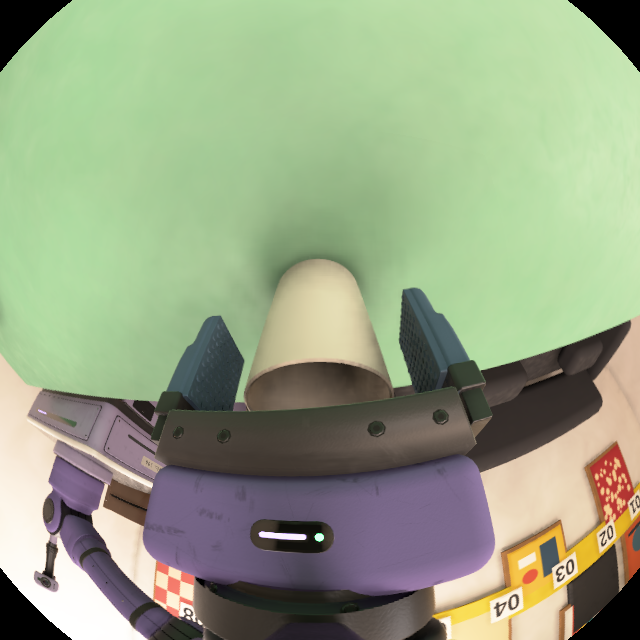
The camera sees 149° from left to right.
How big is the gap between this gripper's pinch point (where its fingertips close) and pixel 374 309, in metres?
0.071

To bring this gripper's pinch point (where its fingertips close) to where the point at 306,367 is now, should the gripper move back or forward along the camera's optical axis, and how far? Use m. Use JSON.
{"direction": "forward", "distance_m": 0.027}

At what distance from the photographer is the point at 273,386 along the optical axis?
13.3 cm

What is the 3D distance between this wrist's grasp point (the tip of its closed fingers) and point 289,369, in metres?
0.036

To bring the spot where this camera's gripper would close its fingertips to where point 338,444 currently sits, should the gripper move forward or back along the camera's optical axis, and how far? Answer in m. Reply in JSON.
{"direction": "back", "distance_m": 0.075}

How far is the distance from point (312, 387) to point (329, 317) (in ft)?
0.207

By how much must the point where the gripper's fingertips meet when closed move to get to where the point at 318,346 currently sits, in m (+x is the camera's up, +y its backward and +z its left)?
(-0.005, 0.043, -0.003)

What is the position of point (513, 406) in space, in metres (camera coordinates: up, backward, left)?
(-0.519, -1.075, -1.161)

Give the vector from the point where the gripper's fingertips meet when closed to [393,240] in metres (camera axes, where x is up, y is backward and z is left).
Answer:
(0.057, -0.016, -0.051)

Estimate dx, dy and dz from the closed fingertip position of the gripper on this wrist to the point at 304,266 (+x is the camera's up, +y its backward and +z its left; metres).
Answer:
(0.038, -0.016, 0.006)

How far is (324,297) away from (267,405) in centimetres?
6.4

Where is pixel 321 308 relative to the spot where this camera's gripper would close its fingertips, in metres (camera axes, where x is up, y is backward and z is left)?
(0.010, 0.023, -0.004)

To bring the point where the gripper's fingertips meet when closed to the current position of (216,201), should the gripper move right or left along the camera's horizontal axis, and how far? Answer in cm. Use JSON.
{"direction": "left", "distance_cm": 6.0}

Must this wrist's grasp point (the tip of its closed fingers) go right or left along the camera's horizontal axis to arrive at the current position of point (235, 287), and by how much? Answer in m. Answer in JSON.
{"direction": "left", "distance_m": 0.058}

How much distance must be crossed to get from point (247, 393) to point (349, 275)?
95 mm

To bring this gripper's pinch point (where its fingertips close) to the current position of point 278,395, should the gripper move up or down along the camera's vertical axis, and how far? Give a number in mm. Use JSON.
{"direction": "down", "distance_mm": 38}

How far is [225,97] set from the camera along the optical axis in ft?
0.285

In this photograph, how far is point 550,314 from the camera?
0.189 m

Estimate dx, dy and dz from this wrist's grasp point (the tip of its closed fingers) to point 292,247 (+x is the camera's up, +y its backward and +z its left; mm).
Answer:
(51, -20, 14)

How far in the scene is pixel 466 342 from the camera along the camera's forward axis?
21.1 centimetres
